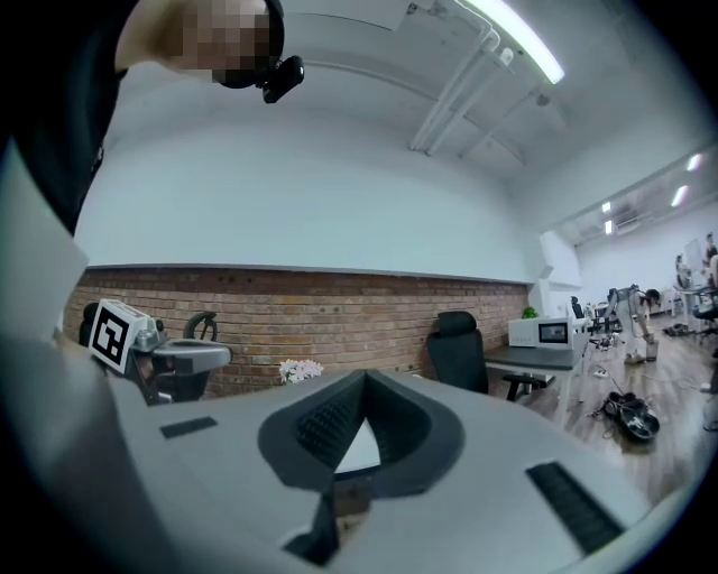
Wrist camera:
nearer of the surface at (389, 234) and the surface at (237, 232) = The surface at (237, 232)
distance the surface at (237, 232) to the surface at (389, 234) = 945 millimetres
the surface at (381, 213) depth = 1132 millimetres
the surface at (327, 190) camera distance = 1041 millimetres
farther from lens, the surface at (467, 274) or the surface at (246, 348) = The surface at (467, 274)
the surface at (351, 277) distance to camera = 1111 millimetres
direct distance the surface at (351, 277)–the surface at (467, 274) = 948 millimetres
